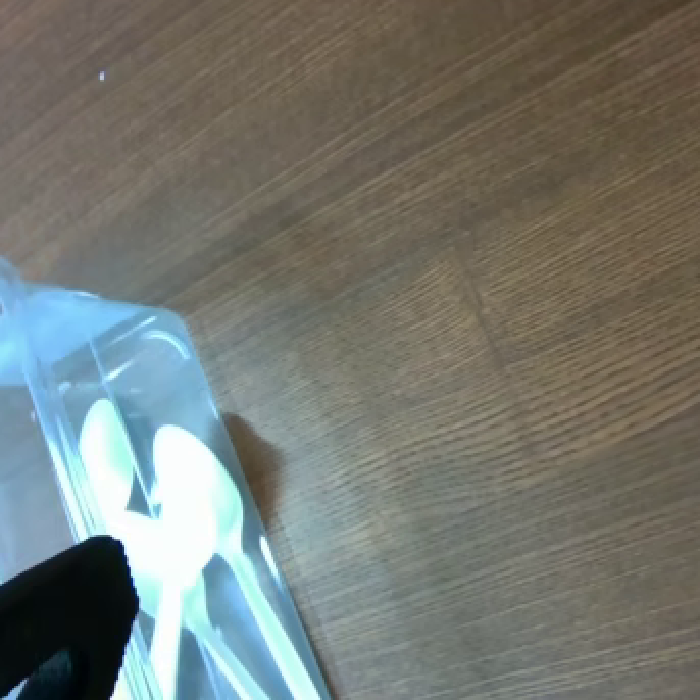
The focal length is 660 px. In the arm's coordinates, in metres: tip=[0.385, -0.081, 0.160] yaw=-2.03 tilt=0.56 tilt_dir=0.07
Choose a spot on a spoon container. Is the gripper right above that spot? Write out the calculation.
Spoon container: pixel (9, 474)
Spot straight below the gripper: (586, 443)
Offset right in the image ~ -0.311 m
Offset up in the image ~ -0.031 m
Image right, in the arm's axes = (cos(yaw), sin(yaw)) = (cos(-2.03), sin(-2.03)) = (-0.443, -0.896)
Image up, in the arm's axes = (-sin(yaw), cos(yaw)) = (0.896, -0.443)
Move = offset right * image right + offset up * image up = -0.311 * (-0.443, -0.896) + (-0.031) * (0.896, -0.443) = (0.110, 0.292) m
Target = tip + move = (0.385, -0.081) + (0.110, 0.292) = (0.495, 0.211) m
Distance to move = sqrt(0.110**2 + 0.292**2) = 0.312 m
Lined up (within 0.02 m)? 0.312 >= 0.02, so no
